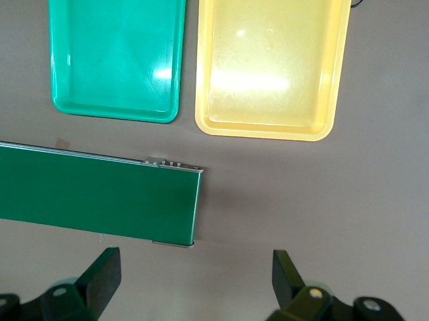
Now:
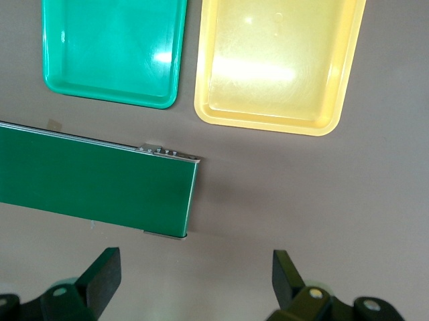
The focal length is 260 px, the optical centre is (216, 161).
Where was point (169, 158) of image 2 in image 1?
[174, 169]
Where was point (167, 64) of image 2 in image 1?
[168, 81]
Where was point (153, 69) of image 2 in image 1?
[155, 87]
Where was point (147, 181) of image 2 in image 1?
[153, 192]
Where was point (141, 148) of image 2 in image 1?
[146, 162]
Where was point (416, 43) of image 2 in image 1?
[399, 50]
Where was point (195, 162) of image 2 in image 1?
[198, 172]
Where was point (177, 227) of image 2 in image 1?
[185, 236]
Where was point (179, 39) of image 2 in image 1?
[178, 57]
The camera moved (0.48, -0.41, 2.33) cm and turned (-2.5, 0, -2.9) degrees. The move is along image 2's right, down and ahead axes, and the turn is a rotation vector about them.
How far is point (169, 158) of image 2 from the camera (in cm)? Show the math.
Same point in image 1: (174, 169)
Lens distortion: small
With the camera's turn undone = (174, 169) rotated by (2.5, 0, 2.9) degrees = (174, 156)
Parallax in x = 174 - 169 = 5 px, too small to triangulate
Estimated depth ≈ 45.7 cm
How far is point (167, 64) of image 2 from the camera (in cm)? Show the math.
Same point in image 1: (168, 81)
Lens distortion: small
With the camera's turn undone = (168, 81) rotated by (2.5, 0, 2.9) degrees = (172, 66)
Parallax in x = 172 - 167 = 5 px, too small to triangulate
Estimated depth ≈ 48.3 cm
